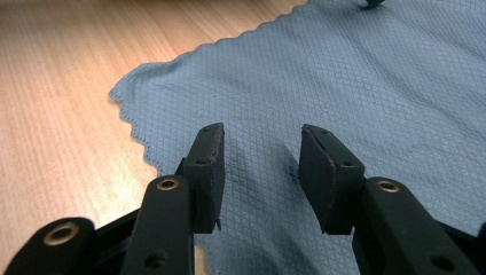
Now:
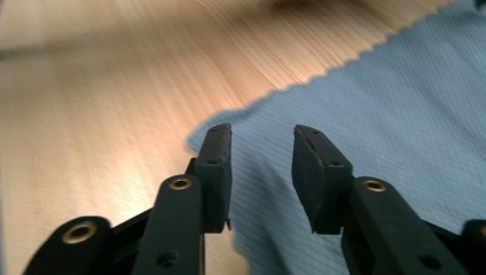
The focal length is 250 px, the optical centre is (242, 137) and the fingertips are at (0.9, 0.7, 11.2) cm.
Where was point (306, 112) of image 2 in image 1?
[235, 64]
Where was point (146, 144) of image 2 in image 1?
[76, 94]
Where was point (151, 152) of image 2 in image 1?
[82, 104]
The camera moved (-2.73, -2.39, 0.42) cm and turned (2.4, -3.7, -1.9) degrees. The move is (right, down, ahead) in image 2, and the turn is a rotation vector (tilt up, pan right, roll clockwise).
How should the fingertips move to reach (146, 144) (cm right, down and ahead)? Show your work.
Same point in image 1: (76, 94)
Lens distortion: small
With the camera's turn undone = (76, 94) rotated by (-2.4, 3.7, 1.9) degrees = (101, 101)
Disparity in x = 101 - 146 = -45 px
Pixels from centre = 101 - 242 = -141 px
Depth = (focal length * move right - pixels from centre * move ahead) / disparity = (250 * (-2.73) - (-141) * 0.42) / (-45) = (-682.5 - (-59.22)) / (-45) = -623.28 / (-45) = 13.9 cm
Right of the camera = (x - centre x) * depth / focal length = (146 - 242) * 13.9 / 250 = -5.3 cm
Down from the camera = (y - centre y) * depth / focal length = (144 - 137) * 13.9 / 250 = 0.4 cm
Offset = (right, down, depth) - fingertips = (-5.3, 0.4, 13.9) - (0.9, 0.7, 11.2) = (-6.2, -0.3, 2.7) cm
If I closed now, would that point be between the fingertips? no
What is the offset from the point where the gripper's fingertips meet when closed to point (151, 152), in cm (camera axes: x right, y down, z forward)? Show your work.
Same point in image 1: (82, 104)
Lens distortion: small
With the camera's turn undone = (82, 104) rotated by (-2.4, 3.7, 1.9) degrees = (106, 111)
Disparity in x = 106 - 151 = -45 px
Pixels from centre = 106 - 242 = -136 px
Depth = (focal length * move right - pixels from centre * move ahead) / disparity = (250 * (-2.73) - (-136) * 0.42) / (-45) = (-682.5 - (-57.12)) / (-45) = -625.38 / (-45) = 13.9 cm
Right of the camera = (x - centre x) * depth / focal length = (151 - 242) * 13.9 / 250 = -5.1 cm
Down from the camera = (y - centre y) * depth / focal length = (152 - 137) * 13.9 / 250 = 0.8 cm
Offset = (right, down, depth) - fingertips = (-5.1, 0.8, 13.9) - (0.9, 0.7, 11.2) = (-6.0, 0.1, 2.7) cm
If I closed now, would that point be between the fingertips? no
